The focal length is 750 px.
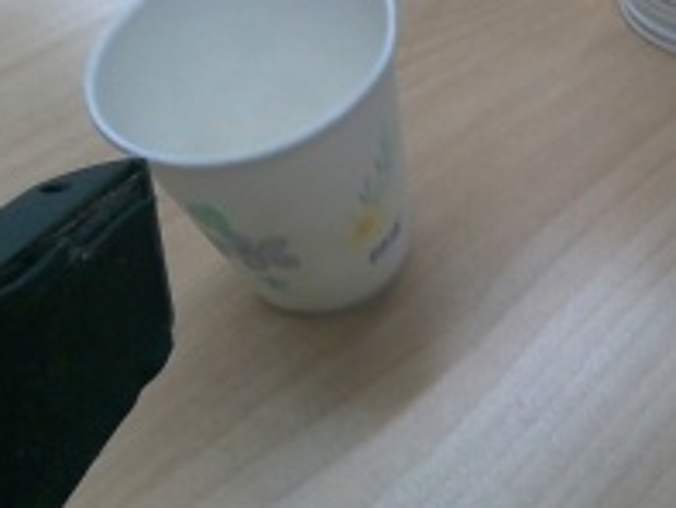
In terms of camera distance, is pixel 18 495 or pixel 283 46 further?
pixel 283 46

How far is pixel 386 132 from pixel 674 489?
0.11 meters

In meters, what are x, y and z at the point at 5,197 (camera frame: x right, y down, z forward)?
(-0.111, -0.020, 0.280)

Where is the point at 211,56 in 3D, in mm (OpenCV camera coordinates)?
(-34, -54, 210)

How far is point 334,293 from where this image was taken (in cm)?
21.2

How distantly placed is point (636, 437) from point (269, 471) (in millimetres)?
93

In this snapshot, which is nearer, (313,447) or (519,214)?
(313,447)

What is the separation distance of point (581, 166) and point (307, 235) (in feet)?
0.32

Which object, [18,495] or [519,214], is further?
[519,214]

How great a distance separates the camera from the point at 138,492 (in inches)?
8.10

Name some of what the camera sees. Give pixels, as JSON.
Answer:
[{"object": "cup", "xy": [255, 128]}]

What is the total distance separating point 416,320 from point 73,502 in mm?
97

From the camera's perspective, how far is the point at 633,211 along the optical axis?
215mm

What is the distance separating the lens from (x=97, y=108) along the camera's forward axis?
172 millimetres

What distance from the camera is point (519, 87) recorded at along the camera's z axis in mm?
255

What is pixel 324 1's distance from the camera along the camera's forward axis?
7.85 inches

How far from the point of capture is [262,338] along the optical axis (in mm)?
223

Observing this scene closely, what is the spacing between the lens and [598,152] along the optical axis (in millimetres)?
230
